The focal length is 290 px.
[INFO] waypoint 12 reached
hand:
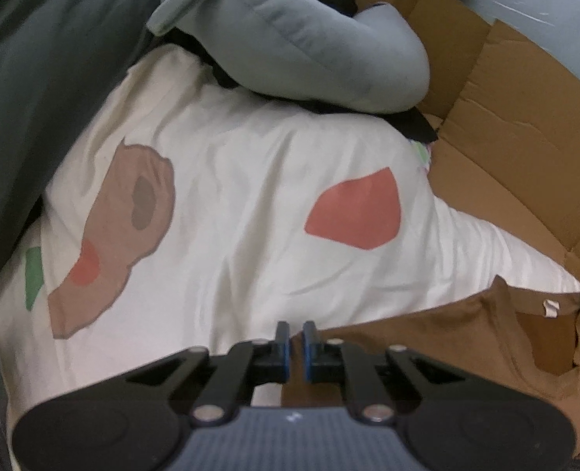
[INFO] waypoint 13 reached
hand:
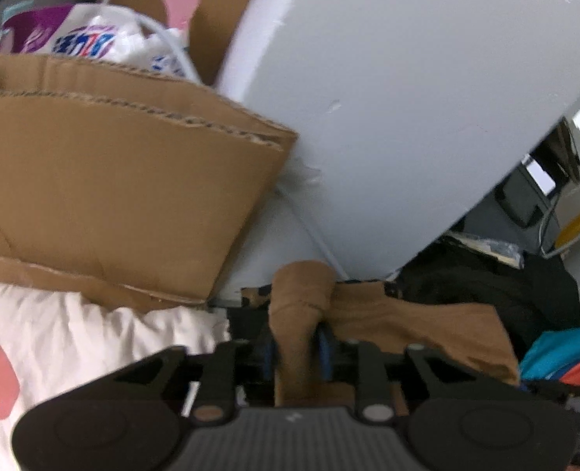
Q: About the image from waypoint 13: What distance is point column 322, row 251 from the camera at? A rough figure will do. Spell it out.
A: twenty-four centimetres
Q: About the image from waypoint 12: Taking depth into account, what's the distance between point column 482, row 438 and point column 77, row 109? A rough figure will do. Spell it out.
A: twenty-seven centimetres
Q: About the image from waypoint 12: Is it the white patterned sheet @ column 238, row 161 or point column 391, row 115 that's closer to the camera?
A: the white patterned sheet @ column 238, row 161
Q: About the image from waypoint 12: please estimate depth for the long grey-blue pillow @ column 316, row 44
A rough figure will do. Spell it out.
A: sixteen centimetres
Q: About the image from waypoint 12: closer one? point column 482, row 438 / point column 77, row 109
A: point column 482, row 438
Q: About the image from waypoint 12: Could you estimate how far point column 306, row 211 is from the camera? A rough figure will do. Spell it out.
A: eighteen centimetres
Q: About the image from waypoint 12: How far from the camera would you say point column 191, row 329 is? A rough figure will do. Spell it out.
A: fifteen centimetres
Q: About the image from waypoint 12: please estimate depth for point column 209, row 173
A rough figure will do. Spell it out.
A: seventeen centimetres
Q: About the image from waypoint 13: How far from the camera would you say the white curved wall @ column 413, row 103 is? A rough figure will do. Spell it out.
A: fifteen centimetres
